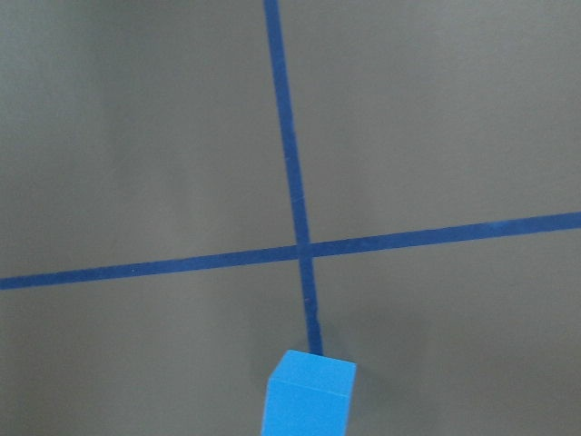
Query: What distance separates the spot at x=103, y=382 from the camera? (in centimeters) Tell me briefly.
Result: The distance from the camera to the spot at x=103, y=382 is 34.2 centimetres.
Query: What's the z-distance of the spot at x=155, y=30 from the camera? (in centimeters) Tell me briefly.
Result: The spot at x=155, y=30 lies at roughly 30.8 centimetres from the camera.
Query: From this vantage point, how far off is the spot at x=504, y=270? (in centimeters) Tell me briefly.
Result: Seen from the camera, the spot at x=504, y=270 lies at a depth of 26.8 centimetres.
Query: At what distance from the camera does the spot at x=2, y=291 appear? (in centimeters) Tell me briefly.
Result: From where the picture was taken, the spot at x=2, y=291 is about 35.8 centimetres away.
